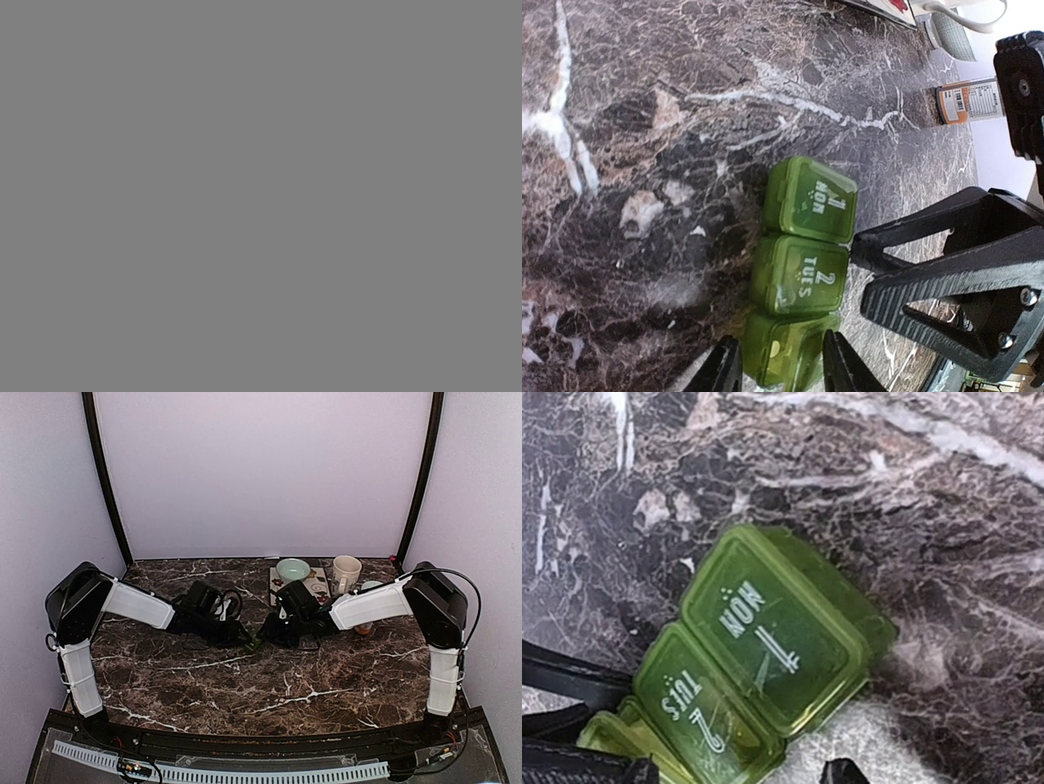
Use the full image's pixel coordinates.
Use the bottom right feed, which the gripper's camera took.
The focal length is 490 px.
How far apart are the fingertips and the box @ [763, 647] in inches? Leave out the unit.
1.2
